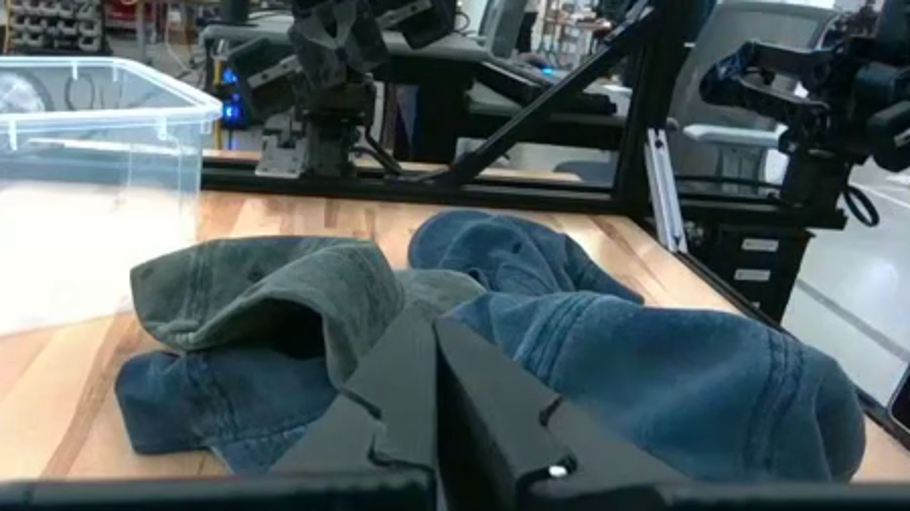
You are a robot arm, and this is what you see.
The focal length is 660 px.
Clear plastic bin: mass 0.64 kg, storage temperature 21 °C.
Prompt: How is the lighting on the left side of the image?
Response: It is very bright there, with part of the tabletop washed out to white.

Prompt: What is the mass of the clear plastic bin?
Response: The clear plastic bin has a mass of 0.64 kg.

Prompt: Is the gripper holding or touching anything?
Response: The gripper's jaws are right in front of the crumpled fabric items, but it isn't clear whether they are touching or gripping any of them.

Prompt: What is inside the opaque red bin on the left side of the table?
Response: The bin is clear plastic, not opaque red.

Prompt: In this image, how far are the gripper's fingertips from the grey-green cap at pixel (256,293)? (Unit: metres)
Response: 0.215 m.

